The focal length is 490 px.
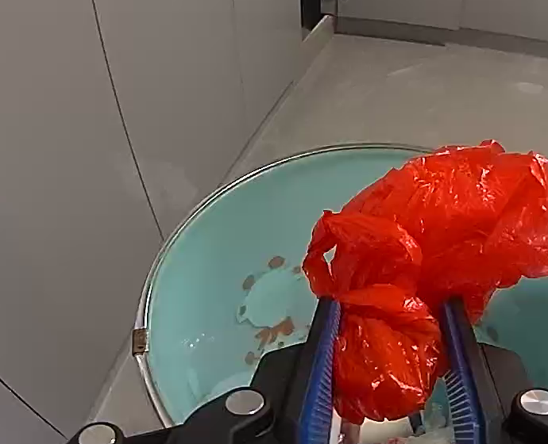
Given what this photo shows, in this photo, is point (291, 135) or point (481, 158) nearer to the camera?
point (481, 158)

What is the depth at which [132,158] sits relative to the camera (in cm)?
75.7

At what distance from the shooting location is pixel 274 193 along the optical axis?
294 millimetres

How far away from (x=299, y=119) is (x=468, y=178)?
4.190ft

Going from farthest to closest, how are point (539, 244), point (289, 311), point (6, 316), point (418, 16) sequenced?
point (418, 16) → point (6, 316) → point (289, 311) → point (539, 244)

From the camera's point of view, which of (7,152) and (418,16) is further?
(418,16)

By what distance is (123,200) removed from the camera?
0.760 m

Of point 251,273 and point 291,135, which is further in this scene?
point 291,135

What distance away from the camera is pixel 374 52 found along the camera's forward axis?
164.4 cm

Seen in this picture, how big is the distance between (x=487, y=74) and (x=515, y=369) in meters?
1.637

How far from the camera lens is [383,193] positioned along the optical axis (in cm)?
12.8

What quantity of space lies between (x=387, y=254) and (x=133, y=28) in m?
0.673

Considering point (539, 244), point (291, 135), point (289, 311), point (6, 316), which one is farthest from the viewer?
point (291, 135)

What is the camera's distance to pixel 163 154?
0.846 metres

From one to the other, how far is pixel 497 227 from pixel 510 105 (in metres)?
1.452

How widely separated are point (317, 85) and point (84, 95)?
1003 millimetres

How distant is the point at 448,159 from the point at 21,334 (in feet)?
2.016

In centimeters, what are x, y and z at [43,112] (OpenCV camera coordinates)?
(-29.2, -12.6, 55.1)

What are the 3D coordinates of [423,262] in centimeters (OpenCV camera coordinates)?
(3.7, 1.0, 11.7)

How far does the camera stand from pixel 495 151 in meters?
0.128

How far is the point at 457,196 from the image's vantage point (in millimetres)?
118

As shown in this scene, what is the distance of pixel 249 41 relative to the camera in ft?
3.493

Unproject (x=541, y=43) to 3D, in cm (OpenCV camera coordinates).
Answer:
(94.4, -65.3, 149.5)
